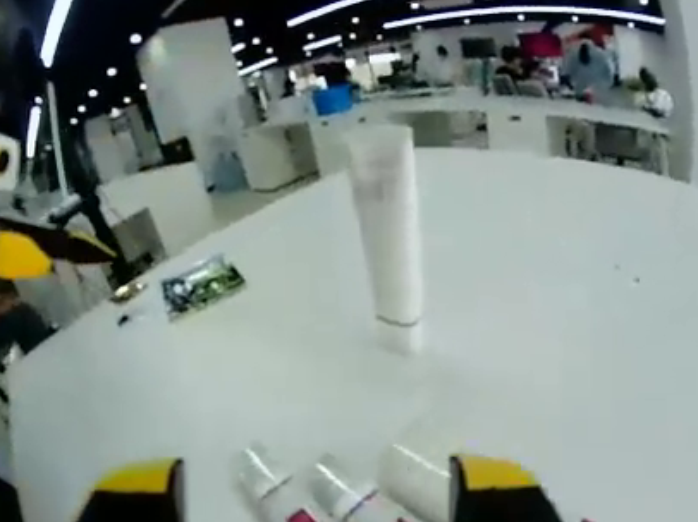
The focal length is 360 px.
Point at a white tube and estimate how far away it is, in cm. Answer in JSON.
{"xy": [380, 150], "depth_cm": 21.9}
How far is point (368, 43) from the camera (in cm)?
493.4
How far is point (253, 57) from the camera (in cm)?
460.2
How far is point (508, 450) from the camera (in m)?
0.199
